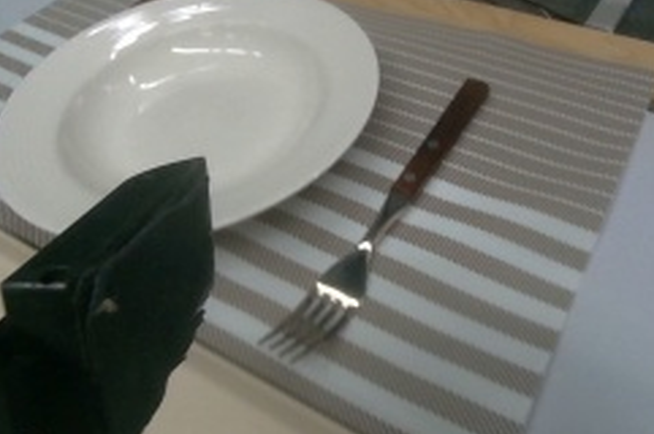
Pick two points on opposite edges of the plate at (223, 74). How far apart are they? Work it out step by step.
Real span: about 20.9 cm
Edges: (2, 114), (374, 102)
Span in pixels = sqrt((374 - 2)^2 + (114 - 102)^2) = 372 px
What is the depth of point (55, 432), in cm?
6.5
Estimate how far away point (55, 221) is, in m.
0.27
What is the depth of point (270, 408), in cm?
23.3
